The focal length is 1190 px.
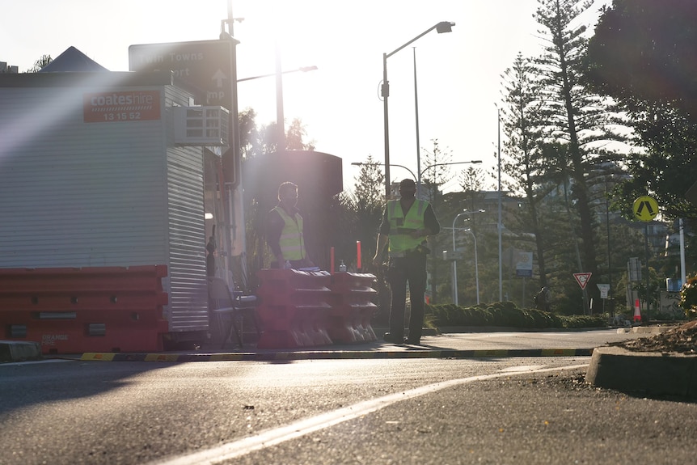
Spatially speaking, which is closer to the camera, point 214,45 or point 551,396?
point 551,396

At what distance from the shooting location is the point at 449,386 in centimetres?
780

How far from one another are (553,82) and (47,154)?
5269cm

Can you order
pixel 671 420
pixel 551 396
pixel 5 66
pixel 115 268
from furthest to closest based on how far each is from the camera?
pixel 5 66 → pixel 115 268 → pixel 551 396 → pixel 671 420

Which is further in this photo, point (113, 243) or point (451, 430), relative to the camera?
point (113, 243)

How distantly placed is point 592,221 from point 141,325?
197 ft

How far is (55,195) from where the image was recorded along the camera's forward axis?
52.7ft

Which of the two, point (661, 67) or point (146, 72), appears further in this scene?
point (661, 67)

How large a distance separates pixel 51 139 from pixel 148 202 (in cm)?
155

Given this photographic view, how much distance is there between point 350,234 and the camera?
36062mm

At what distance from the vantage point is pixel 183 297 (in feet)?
52.9

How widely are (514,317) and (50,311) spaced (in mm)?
19464

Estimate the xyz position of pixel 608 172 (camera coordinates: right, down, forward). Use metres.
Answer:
(14.36, -3.30, 65.94)

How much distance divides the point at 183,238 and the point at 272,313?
2.54m

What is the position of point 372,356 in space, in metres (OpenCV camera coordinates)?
(0.24, 1.25, 12.11)

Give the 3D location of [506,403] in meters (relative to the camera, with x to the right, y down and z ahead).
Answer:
(0.88, 0.96, 6.68)

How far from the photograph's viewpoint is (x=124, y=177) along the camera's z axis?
52.7ft

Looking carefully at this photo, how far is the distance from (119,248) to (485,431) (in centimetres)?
1111

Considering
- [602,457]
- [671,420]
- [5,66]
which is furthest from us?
[5,66]

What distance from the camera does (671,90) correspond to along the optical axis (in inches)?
1112

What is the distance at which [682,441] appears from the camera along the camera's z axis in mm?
5285

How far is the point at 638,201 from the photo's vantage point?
84.4ft

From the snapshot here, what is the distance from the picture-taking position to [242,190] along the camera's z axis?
68.9 ft
